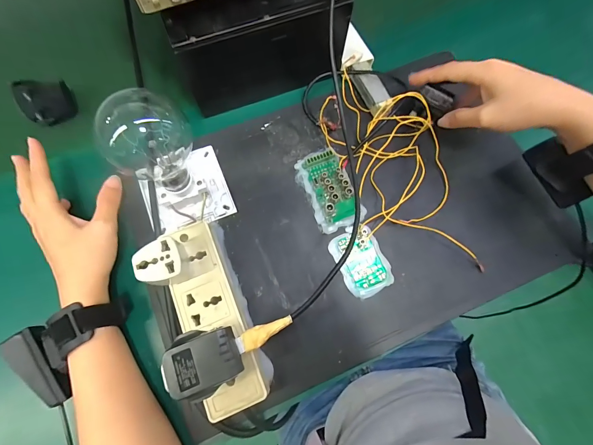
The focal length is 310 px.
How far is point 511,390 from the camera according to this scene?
36.41 inches

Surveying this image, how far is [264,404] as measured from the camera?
0.920ft

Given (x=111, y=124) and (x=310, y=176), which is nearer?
(x=111, y=124)

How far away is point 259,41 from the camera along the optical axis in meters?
0.348

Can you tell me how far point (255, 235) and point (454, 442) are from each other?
0.854ft

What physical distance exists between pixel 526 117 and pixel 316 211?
8.15 inches

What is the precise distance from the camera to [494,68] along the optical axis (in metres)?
0.276

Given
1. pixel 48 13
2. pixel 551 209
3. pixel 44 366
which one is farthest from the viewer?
pixel 48 13

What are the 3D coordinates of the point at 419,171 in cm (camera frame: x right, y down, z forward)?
(12.9, -5.4, 32.2)

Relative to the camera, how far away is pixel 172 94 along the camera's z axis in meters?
0.380

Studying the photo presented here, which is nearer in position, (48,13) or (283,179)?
(283,179)

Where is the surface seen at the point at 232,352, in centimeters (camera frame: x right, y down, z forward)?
(-4.6, 9.4, 22.0)

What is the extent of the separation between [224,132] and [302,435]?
0.411 meters

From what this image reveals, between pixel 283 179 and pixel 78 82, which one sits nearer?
pixel 283 179

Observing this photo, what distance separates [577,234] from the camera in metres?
0.318

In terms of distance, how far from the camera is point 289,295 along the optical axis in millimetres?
309

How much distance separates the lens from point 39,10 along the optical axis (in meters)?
0.592

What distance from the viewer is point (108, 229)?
285 millimetres

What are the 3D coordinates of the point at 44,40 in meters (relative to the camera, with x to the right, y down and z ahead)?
(-0.501, -0.361, 0.606)

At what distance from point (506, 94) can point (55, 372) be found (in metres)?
0.458

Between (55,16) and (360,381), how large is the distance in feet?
2.863

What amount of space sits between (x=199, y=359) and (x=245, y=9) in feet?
0.984

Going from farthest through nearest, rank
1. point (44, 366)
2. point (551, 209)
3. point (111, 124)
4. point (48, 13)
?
point (48, 13)
point (551, 209)
point (44, 366)
point (111, 124)
